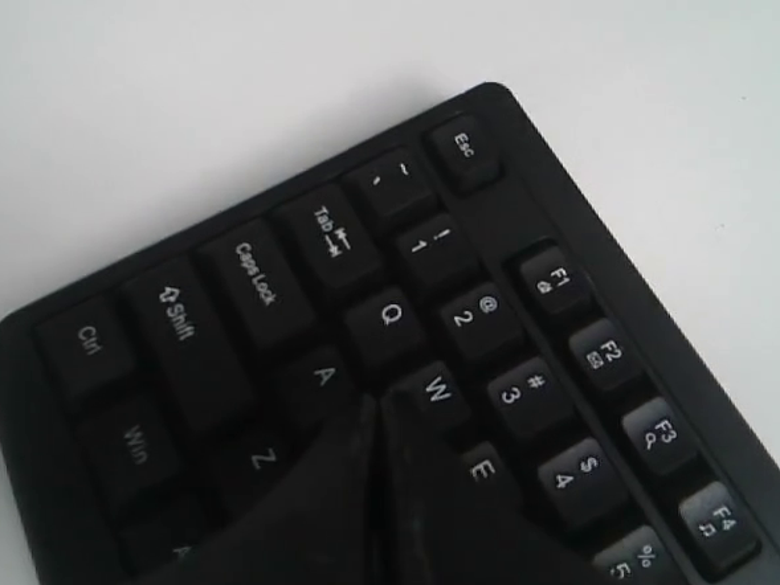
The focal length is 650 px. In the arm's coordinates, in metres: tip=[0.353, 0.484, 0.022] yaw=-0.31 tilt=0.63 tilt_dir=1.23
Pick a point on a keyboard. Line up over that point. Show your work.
Keyboard: pixel (438, 265)
Where the gripper would land: (373, 475)
Error right in the picture ≈ 0.014 m
Error up in the picture ≈ 0.045 m
Picture right, in the arm's axes = (cos(yaw), sin(yaw)) = (cos(-0.31), sin(-0.31)) = (0.952, -0.305)
Picture up, in the arm's axes = (-sin(yaw), cos(yaw)) = (0.305, 0.952)
Move = error right × picture right + error up × picture up = 0.014 × (0.952, -0.305) + 0.045 × (0.305, 0.952) = (0.027, 0.039) m
Target = tip + move = (0.353, 0.484) + (0.027, 0.039) = (0.380, 0.523) m
Distance to move = √(0.027² + 0.039²) = 0.047 m
Lined up before moving (within 0.02 m)? 0.047 ≥ 0.02, so no
